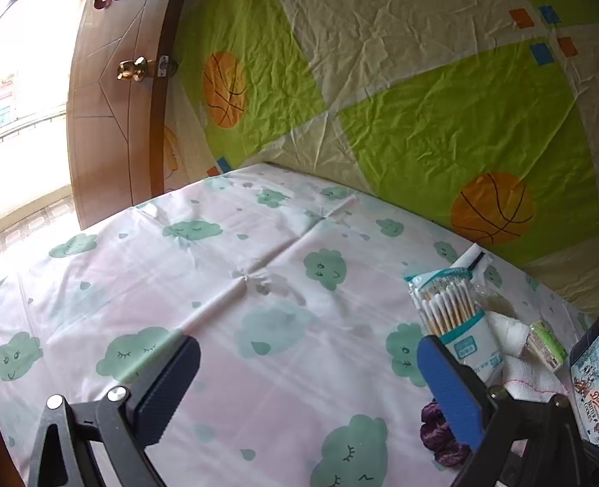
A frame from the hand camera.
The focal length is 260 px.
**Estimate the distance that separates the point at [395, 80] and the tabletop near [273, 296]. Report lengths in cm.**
35.9

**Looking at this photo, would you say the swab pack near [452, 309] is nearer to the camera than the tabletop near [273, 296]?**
Yep

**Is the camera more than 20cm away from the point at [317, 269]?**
Yep

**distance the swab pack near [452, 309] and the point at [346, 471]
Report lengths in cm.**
14.1

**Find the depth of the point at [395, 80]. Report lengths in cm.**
32.6

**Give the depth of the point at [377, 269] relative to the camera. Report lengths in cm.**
28.0

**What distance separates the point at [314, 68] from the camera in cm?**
37.1

